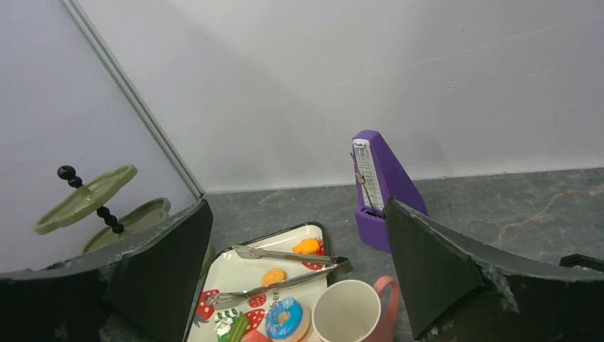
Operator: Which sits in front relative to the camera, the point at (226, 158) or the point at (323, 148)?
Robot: point at (323, 148)
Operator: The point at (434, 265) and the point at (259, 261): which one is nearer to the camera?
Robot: point at (434, 265)
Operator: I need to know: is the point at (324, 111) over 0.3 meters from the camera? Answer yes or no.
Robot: yes
